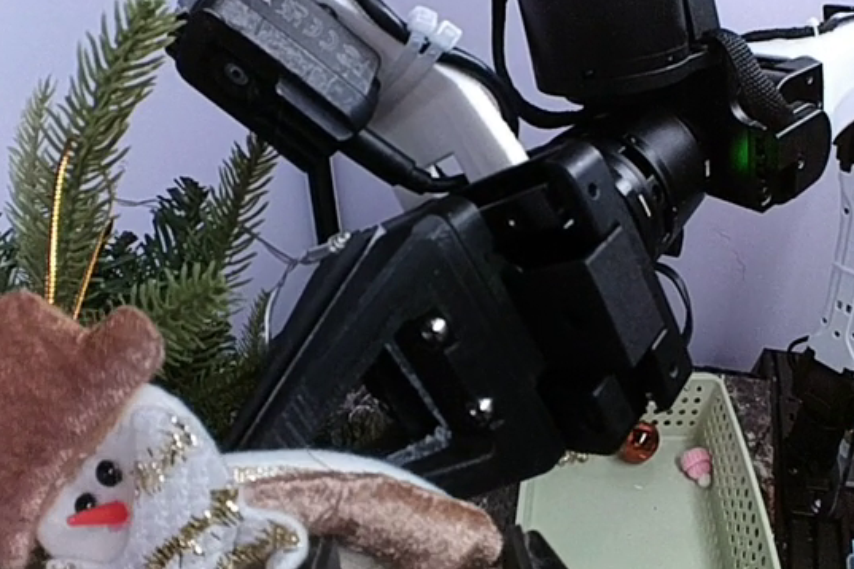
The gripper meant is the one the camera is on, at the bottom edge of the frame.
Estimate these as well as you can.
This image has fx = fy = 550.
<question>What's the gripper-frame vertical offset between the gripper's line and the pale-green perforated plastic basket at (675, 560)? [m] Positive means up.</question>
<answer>-0.318</answer>
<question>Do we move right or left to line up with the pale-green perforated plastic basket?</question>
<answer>right</answer>
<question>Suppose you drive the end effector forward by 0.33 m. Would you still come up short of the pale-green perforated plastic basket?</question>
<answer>Nope.</answer>
